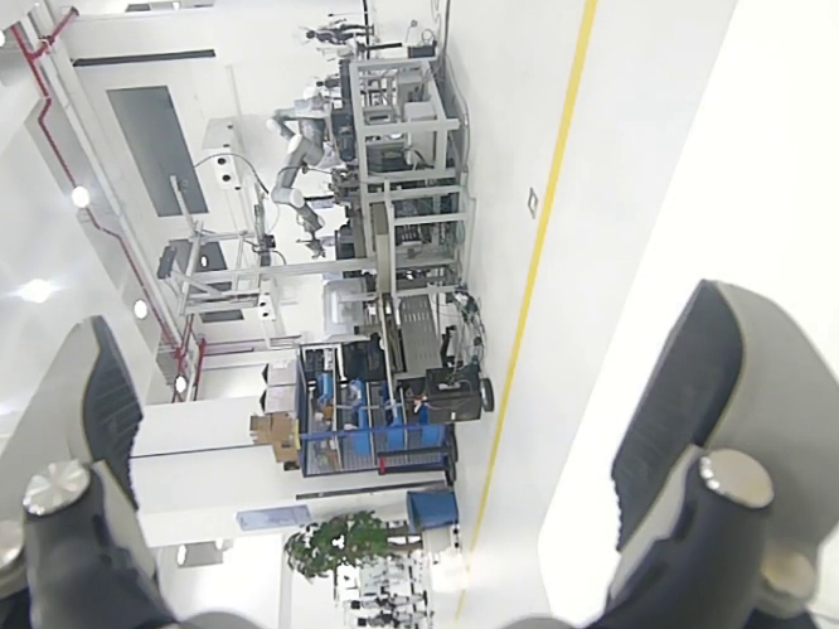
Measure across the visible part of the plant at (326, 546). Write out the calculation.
True span ≈ 115.2 cm
Edge pixels: (288, 560), (387, 526)
Apparent span = √((387 − 288)² + (560 − 526)²) = 105 px
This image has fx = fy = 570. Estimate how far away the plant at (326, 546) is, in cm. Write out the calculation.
Distance from the camera = focal length × true span / apparent span = 570 × 115.2 / 105 = 625.4 cm
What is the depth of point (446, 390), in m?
4.307
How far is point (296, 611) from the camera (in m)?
6.585
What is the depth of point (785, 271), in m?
0.295
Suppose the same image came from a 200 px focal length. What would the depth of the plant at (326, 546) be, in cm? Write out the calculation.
Distance from the camera = focal length × true span / apparent span = 200 × 115.2 / 105 = 219.4 cm
